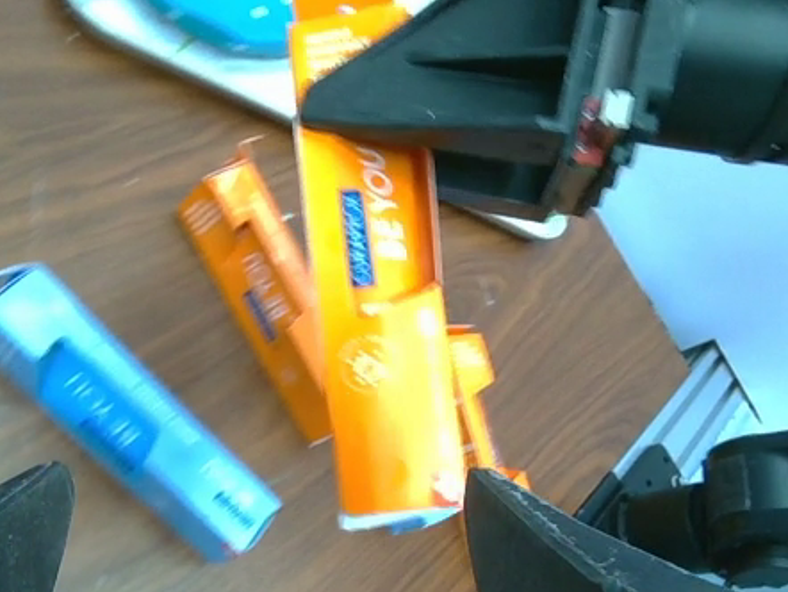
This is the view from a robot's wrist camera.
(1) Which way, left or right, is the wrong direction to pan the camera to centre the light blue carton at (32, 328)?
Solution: right
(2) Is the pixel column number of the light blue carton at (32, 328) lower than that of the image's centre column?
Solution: yes
